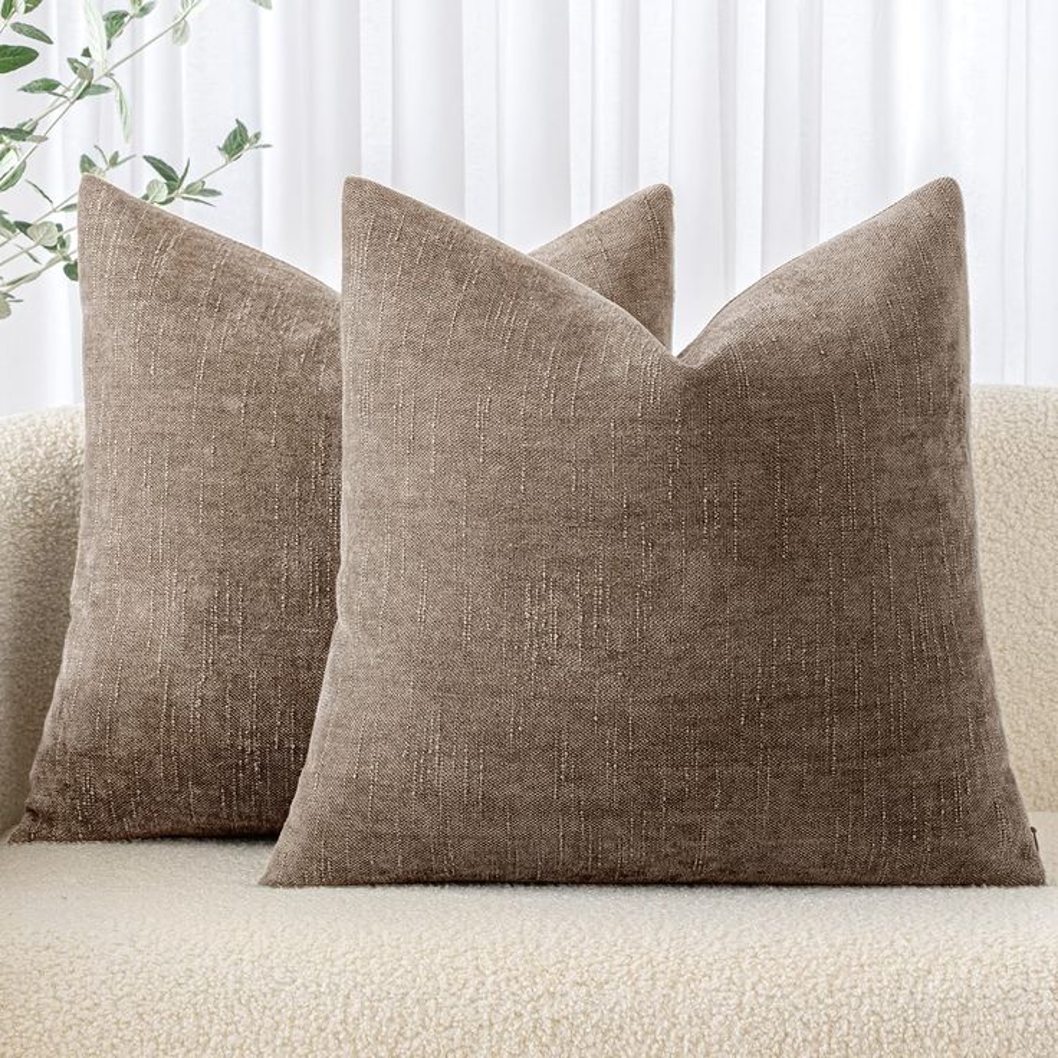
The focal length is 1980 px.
Prompt: How far back from the lens is the sofa backrest located at (1021, 569)?
Response: 151 cm.

Prompt: Looking at the picture, what's the actual width of the textured linen pillow located at (656, 577)?
Response: 39 cm.

Prompt: In this picture, how far from the camera is the textured linen pillow located at (656, 577)?
Response: 119 cm.

Prompt: Not the pixel distance, the real one: how far is the textured linen pillow located at (656, 577) from the sofa backrest located at (1021, 569)?
Response: 44 cm.

